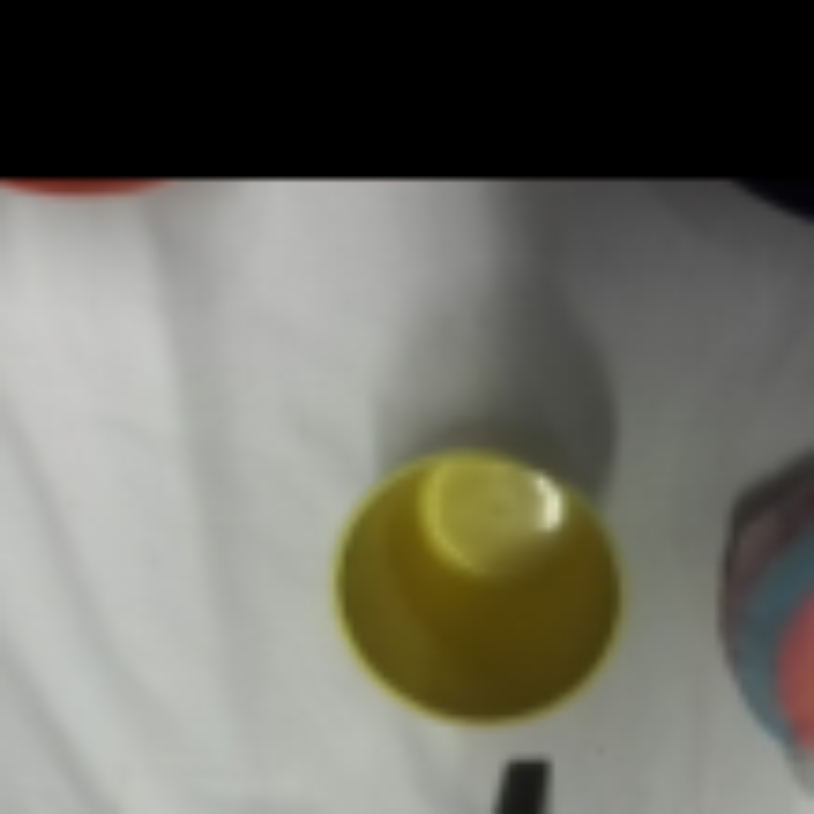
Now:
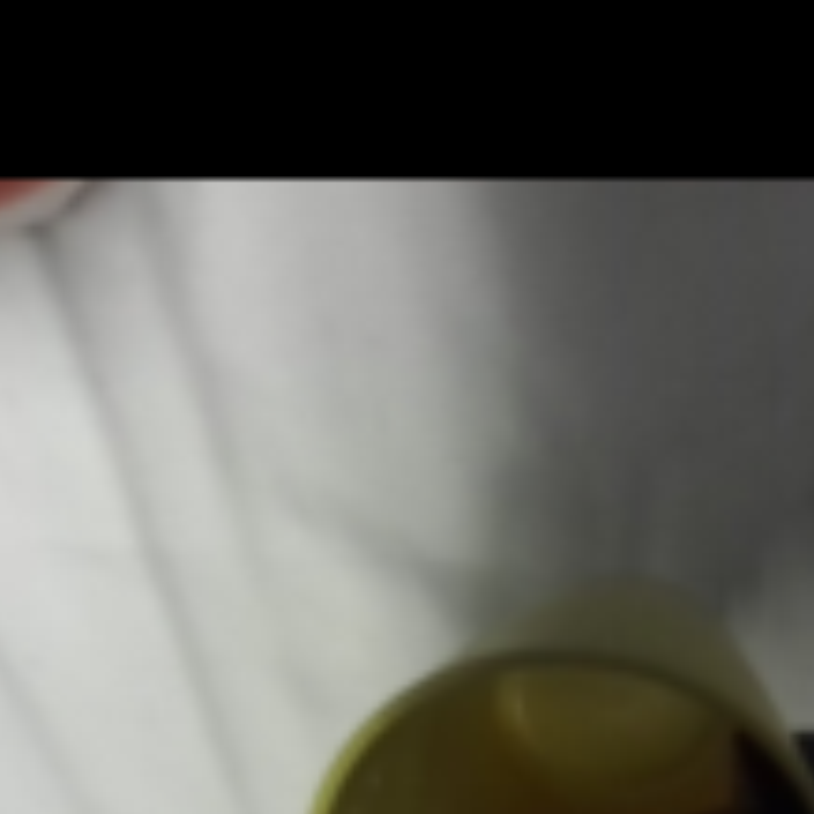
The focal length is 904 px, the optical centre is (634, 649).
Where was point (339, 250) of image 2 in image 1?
[362, 253]
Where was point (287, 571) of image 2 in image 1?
[282, 473]
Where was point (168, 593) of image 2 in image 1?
[187, 472]
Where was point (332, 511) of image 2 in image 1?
[324, 436]
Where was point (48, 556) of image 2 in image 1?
[98, 428]
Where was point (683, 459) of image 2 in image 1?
[584, 447]
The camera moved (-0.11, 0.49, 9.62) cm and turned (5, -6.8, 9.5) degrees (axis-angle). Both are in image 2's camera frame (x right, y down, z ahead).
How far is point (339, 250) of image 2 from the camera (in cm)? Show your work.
In image 1: (362, 253)
Lens distortion: small
Corrected for the turn = (362, 253) rotated by (-5, 6.8, -9.5) degrees = (431, 392)
Parallax in y = 392 − 250 = 142 px
Pixels from centre = 392 − 649 = -257 px
Depth = (focal length × move down − pixels from centre × move ahead) ÷ parallax = (904 × 0.49 − (-257) × 9.62) ÷ 142 = (442.96 − (-2472.34)) ÷ 142 = 2915.3 ÷ 142 = 20.5 cm
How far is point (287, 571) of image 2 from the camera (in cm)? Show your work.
In image 1: (282, 473)
Lens distortion: small
Corrected for the turn = (282, 473) rotated by (-5, 6.8, -9.5) degrees = (387, 607)
Parallax in x = 387 − 287 = 100 px
Pixels from centre = 387 − 634 = -247 px
Depth = (focal length × move right − pixels from centre × move ahead) ÷ parallax = (904 × (-0.11) − (-247) × 9.62) ÷ 100 = (-99.44 − (-2376.14)) ÷ 100 = 2276.7 ÷ 100 = 22.8 cm
